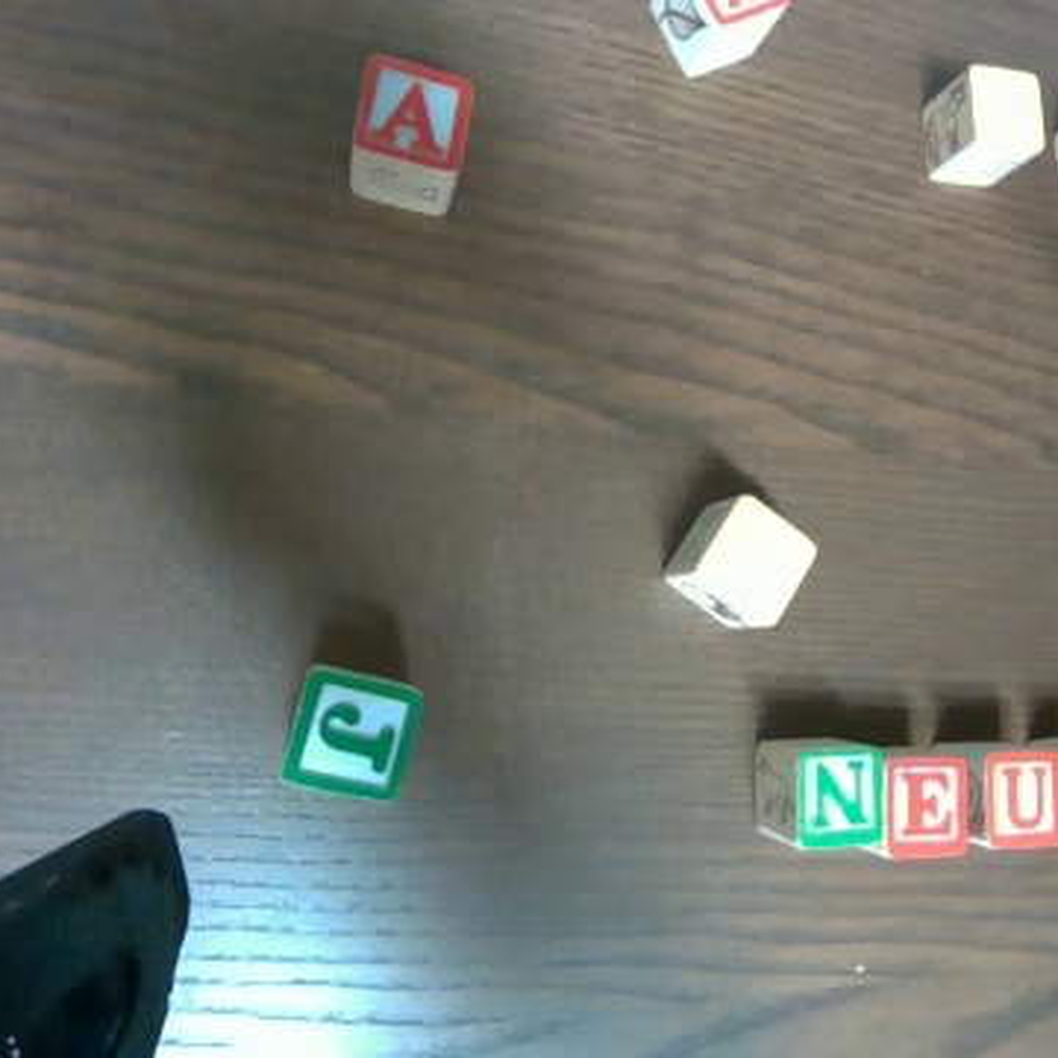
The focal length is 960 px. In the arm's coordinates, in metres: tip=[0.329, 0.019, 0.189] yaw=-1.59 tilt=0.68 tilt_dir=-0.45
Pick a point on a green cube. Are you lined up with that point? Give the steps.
Green cube: at (357, 718)
Going straight down, the gripper lands at: (417, 736)
Offset right in the image ~ -0.019 m
Offset up in the image ~ 0.007 m
Image right, in the arm's axes = (cos(yaw), sin(yaw)) = (cos(-1.59), sin(-1.59)) = (-0.019, -1.000)
Image up, in the arm's axes = (-sin(yaw), cos(yaw)) = (1.000, -0.019)
Move = offset right * image right + offset up * image up = -0.019 * (-0.019, -1.000) + 0.007 * (1.000, -0.019) = (0.007, 0.019) m
Goal = tip + move = (0.329, 0.019) + (0.007, 0.019) = (0.336, 0.038) m
Distance to move = sqrt(0.007**2 + 0.019**2) = 0.02025 m
Lined up (within 0.02 m)? 0.02025 >= 0.02, so no
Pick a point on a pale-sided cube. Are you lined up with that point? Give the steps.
Pale-sided cube: at (983, 119)
Going straight down, the gripper lands at: (417, 736)
Offset right in the image ~ 0.180 m
Offset up in the image ~ 0.213 m
Image right, in the arm's axes = (cos(yaw), sin(yaw)) = (cos(-1.59), sin(-1.59)) = (-0.019, -1.000)
Image up, in the arm's axes = (-sin(yaw), cos(yaw)) = (1.000, -0.019)
Move = offset right * image right + offset up * image up = 0.180 * (-0.019, -1.000) + 0.213 * (1.000, -0.019) = (0.210, -0.184) m
Goal = tip + move = (0.329, 0.019) + (0.210, -0.184) = (0.539, -0.165) m
Distance to move = sqrt(0.210**2 + (-0.184)**2) = 0.279 m
Lined up (within 0.02 m)? 0.279 >= 0.02, so no
